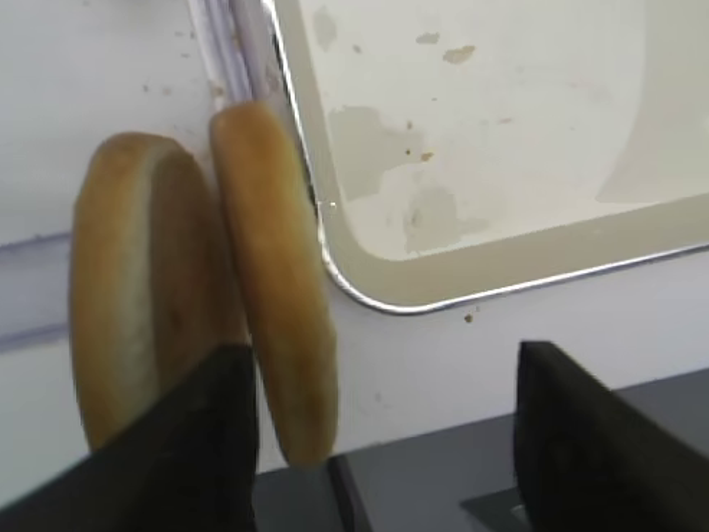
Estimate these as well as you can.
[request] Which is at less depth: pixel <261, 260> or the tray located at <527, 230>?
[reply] pixel <261, 260>
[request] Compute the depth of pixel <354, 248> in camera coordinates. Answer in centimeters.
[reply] 23.8
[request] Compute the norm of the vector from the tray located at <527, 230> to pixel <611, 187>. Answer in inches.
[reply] 1.3
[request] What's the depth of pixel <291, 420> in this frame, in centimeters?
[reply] 15.1
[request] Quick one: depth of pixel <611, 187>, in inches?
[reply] 9.6
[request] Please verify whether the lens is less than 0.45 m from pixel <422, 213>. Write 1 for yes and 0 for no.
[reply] 1
